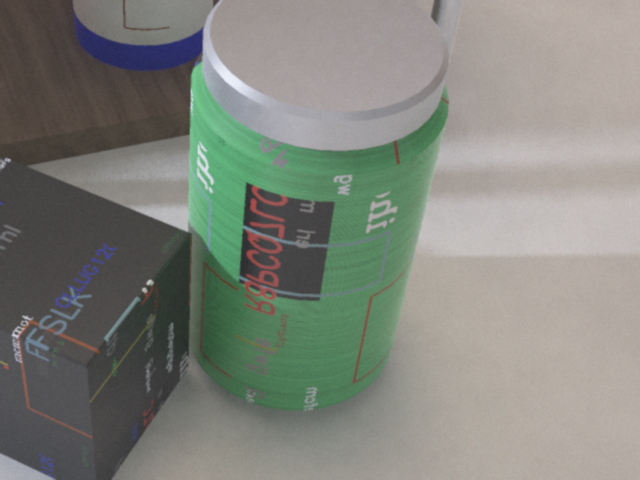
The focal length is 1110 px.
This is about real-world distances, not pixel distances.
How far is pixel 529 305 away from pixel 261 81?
195 millimetres

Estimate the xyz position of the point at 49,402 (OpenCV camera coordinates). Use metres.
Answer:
(-0.086, 0.052, 0.355)

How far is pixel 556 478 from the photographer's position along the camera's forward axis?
41.2cm

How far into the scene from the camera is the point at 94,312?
1.136ft

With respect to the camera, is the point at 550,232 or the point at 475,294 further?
the point at 550,232

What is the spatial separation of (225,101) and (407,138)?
5.6 cm

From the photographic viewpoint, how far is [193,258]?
392 millimetres

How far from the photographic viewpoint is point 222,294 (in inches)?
15.03

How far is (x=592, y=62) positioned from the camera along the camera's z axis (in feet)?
1.958

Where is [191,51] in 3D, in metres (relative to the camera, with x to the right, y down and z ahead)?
(-0.062, -0.090, 0.535)

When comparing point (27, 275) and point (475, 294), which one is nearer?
point (27, 275)

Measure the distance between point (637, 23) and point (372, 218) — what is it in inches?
13.54

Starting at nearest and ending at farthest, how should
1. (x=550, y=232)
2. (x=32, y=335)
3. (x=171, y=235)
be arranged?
(x=32, y=335) → (x=171, y=235) → (x=550, y=232)

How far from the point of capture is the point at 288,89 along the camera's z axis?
0.322 meters

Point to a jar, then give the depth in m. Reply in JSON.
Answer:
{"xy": [308, 190], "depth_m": 0.333}

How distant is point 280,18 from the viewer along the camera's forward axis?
346 mm

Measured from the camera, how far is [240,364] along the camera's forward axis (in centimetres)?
40.1

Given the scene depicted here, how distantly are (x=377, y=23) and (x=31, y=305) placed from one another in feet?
0.457
